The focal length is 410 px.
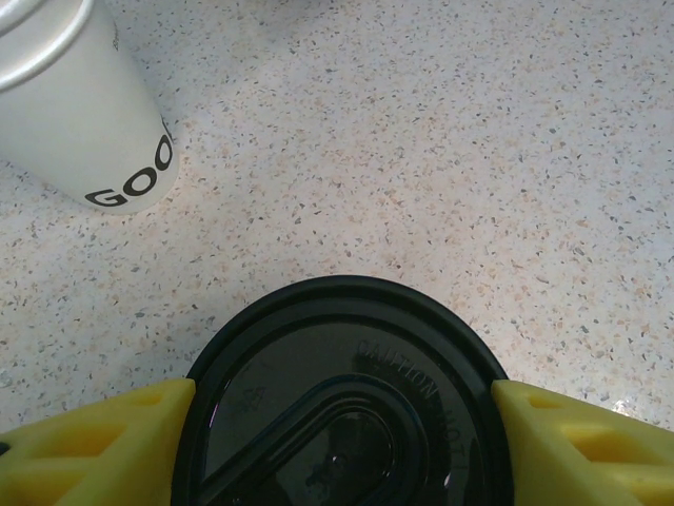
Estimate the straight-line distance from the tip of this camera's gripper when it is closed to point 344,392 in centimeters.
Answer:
0.3

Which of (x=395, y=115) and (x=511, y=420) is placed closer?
(x=511, y=420)

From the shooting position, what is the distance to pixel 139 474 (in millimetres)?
68

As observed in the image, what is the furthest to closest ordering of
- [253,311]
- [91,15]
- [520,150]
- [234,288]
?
[520,150]
[234,288]
[91,15]
[253,311]

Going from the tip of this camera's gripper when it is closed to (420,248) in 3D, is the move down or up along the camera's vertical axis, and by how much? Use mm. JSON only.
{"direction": "up", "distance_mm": 36}

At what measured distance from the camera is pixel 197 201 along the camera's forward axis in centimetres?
23.8

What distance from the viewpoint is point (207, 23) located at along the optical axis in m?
0.293

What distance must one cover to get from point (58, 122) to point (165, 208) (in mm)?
84

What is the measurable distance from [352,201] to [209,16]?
0.611 feet

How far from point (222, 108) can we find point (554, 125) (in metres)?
0.205

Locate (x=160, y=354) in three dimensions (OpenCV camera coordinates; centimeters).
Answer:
(-8.9, 5.2, 20.7)

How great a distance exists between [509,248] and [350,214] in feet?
0.285

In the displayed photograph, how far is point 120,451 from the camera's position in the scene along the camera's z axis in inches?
2.50

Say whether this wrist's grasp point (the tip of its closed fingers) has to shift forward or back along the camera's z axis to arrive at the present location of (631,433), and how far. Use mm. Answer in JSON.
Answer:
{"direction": "back", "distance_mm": 25}

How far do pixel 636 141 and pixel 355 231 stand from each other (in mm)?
172

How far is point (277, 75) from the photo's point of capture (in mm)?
271

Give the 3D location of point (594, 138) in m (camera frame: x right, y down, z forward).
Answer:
(0.151, -0.067, 0.238)

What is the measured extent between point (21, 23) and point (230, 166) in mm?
126

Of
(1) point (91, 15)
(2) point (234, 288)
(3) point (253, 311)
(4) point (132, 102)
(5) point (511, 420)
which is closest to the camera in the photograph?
(5) point (511, 420)

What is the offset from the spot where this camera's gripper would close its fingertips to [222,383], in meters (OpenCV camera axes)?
(-0.027, -0.004, 0.001)

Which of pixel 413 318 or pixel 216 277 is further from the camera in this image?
pixel 216 277

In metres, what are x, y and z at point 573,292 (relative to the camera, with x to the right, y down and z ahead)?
(0.119, 0.020, 0.205)

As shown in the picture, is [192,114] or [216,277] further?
[192,114]

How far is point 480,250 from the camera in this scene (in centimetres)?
21.7

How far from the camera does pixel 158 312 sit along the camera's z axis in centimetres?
21.5

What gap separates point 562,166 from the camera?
0.233 m

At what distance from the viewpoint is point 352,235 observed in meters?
0.225
